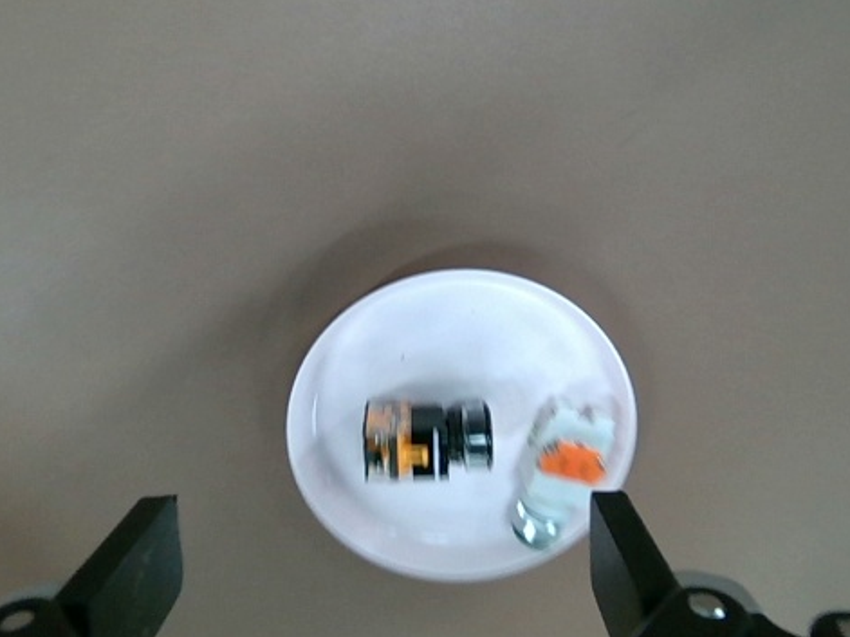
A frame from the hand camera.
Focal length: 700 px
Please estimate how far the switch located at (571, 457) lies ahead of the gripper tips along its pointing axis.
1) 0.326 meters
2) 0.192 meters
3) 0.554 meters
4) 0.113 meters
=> 2
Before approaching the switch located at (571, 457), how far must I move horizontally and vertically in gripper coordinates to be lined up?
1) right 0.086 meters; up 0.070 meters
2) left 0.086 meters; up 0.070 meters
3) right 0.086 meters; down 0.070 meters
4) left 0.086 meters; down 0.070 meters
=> 3
